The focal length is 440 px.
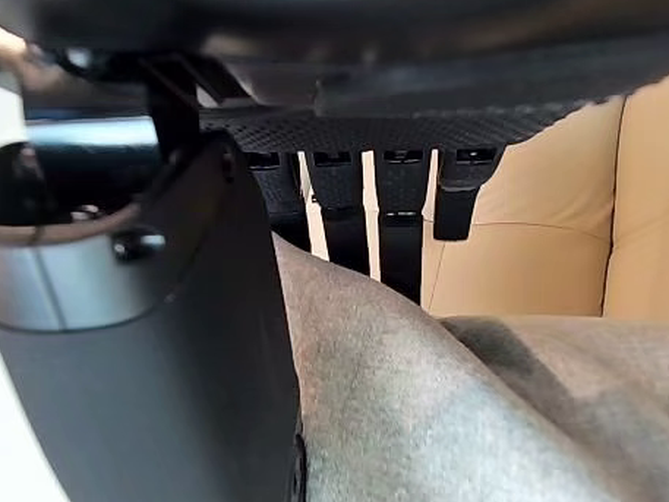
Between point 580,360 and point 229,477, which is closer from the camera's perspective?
point 229,477

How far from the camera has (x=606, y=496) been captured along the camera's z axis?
0.080m

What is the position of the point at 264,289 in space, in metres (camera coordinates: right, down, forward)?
(-0.011, 0.006, 0.071)

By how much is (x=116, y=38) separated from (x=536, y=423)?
0.095 m

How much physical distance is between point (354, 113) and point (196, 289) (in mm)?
31

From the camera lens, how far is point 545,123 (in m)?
0.070

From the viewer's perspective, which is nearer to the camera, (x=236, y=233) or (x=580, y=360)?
(x=236, y=233)

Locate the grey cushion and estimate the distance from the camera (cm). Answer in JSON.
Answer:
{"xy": [530, 464], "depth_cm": 8.4}

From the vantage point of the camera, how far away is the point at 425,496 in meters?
0.086

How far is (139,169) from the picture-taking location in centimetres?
5.6

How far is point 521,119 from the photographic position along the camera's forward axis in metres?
0.068

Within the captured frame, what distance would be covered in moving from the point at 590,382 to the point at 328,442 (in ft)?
0.198

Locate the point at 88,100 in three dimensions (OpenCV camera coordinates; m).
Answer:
(-0.029, -0.017, 0.053)

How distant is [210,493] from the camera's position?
0.065m

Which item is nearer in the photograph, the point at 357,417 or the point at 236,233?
the point at 236,233

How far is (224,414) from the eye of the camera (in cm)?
6.3

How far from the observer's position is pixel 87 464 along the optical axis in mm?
61

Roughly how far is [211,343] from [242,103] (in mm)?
37
